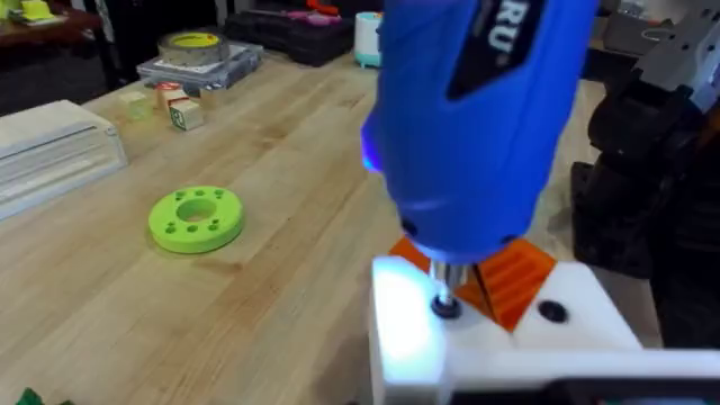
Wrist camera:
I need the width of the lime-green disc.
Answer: Somewhere near 0.087 m.
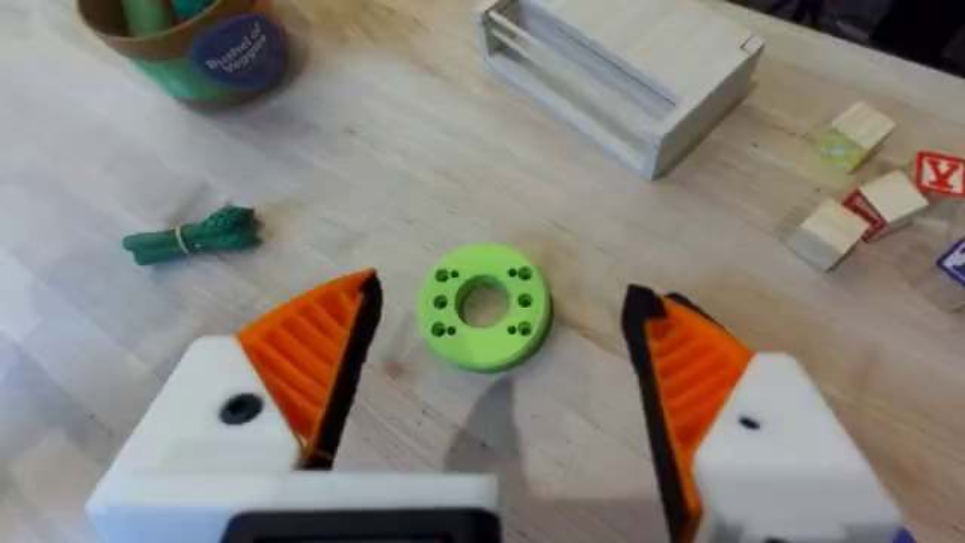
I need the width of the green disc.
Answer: Somewhere near 0.089 m.
